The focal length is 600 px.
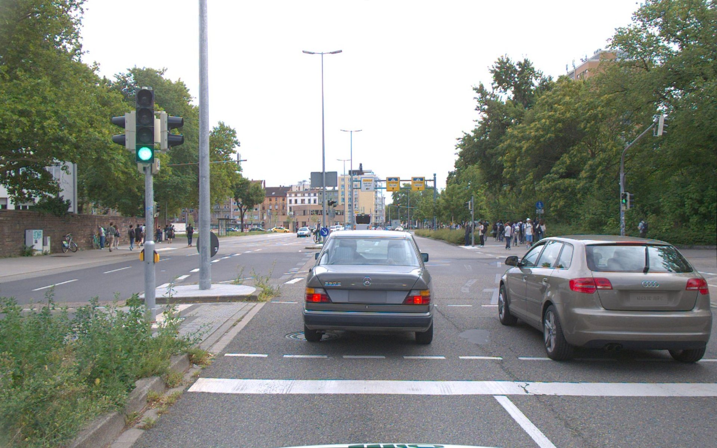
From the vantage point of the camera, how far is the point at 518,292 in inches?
350

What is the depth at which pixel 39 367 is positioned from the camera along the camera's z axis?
409 centimetres

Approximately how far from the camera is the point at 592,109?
145 ft

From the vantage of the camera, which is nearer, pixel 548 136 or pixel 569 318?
pixel 569 318

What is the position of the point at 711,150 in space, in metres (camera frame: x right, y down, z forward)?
(20.36, -3.93, 35.41)

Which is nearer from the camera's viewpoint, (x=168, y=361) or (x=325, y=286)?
(x=168, y=361)

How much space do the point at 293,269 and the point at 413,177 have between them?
5801cm

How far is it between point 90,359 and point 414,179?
242 ft

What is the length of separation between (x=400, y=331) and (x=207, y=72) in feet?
28.2

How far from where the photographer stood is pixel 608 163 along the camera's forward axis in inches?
1884

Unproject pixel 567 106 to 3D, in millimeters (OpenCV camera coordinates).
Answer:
(14845, -7973, 44115)

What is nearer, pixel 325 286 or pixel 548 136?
pixel 325 286

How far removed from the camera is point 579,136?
152ft

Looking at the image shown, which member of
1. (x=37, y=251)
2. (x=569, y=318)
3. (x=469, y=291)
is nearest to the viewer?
(x=569, y=318)

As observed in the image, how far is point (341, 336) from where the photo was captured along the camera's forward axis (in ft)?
26.0

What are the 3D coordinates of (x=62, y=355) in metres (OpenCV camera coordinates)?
(-2.19, 0.94, 4.39)

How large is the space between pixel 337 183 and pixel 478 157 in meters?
30.4

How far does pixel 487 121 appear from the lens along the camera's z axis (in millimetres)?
70395

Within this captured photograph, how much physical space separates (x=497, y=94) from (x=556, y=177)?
1973 cm

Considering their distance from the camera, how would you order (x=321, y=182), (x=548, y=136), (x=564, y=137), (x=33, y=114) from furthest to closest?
(x=564, y=137) → (x=548, y=136) → (x=321, y=182) → (x=33, y=114)

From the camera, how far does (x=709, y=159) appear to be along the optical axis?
38492 mm

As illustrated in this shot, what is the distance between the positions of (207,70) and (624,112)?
3405cm

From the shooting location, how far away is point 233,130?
235ft
